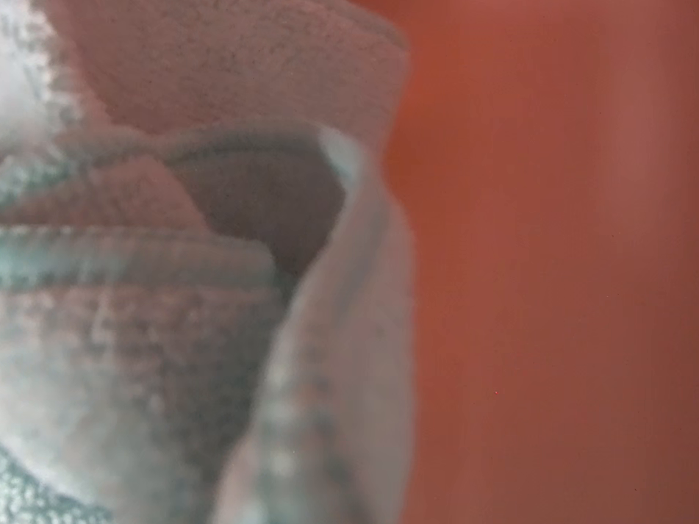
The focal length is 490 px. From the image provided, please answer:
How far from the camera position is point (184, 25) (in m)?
0.087

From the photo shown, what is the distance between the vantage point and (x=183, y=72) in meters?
0.088

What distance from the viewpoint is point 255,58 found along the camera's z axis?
0.312ft

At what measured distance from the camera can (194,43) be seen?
89mm

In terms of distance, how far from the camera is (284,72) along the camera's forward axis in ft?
0.323

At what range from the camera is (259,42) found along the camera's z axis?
9.5cm
